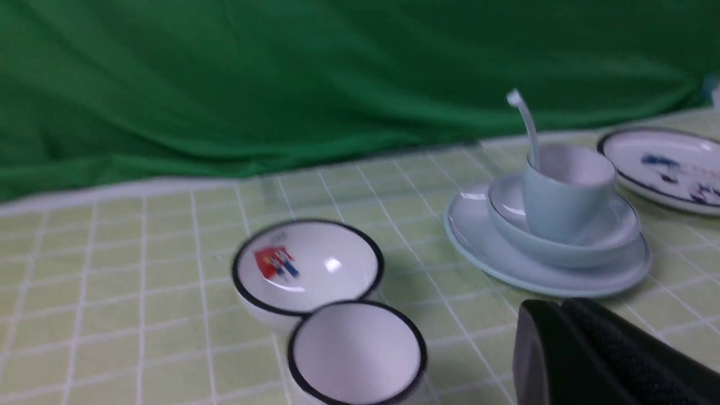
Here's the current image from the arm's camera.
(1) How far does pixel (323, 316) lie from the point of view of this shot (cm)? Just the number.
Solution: 29.7
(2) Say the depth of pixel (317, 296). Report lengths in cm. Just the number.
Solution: 38.0
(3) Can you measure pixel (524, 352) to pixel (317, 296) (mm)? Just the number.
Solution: 281
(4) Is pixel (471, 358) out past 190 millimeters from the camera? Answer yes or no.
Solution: yes
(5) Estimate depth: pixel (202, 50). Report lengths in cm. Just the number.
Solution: 52.2
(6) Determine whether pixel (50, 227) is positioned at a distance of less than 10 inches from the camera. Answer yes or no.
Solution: no
